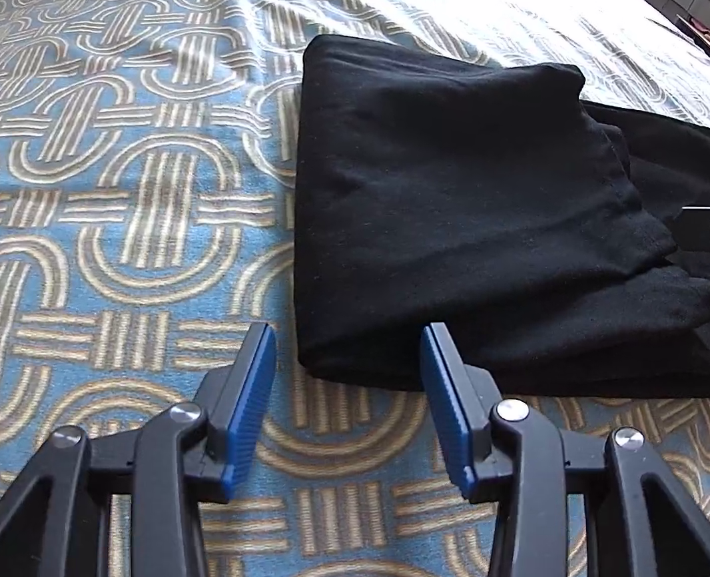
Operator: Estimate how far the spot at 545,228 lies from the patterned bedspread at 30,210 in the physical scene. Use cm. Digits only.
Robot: 22.1
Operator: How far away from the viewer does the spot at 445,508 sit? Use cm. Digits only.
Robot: 11.5
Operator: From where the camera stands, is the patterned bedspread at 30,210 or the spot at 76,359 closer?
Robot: spot at 76,359
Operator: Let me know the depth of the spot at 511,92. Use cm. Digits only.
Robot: 18.0
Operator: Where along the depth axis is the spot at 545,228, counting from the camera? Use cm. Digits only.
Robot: 15.7
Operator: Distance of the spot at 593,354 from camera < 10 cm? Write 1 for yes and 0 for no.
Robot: 0
